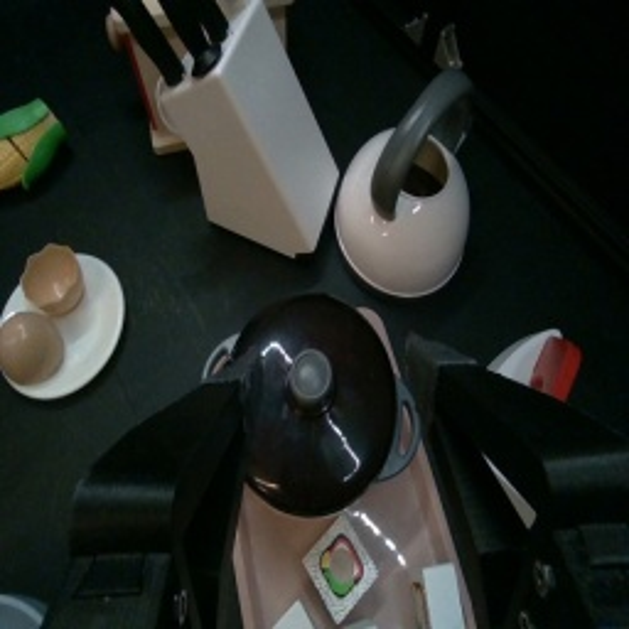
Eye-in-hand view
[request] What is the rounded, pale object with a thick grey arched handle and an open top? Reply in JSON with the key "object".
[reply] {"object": "kettle"}
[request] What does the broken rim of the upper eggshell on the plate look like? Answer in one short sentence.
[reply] It has a jagged, uneven edge.
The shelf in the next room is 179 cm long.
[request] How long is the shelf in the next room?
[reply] 179 cm
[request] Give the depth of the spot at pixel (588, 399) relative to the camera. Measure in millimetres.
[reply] 382 mm.
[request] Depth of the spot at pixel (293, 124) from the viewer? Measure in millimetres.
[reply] 362 mm.
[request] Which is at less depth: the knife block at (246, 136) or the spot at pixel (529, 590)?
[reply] The spot at pixel (529, 590).
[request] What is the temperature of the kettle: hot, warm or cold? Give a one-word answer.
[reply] Unknown
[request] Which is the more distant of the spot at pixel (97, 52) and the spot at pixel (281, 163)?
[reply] The spot at pixel (97, 52).
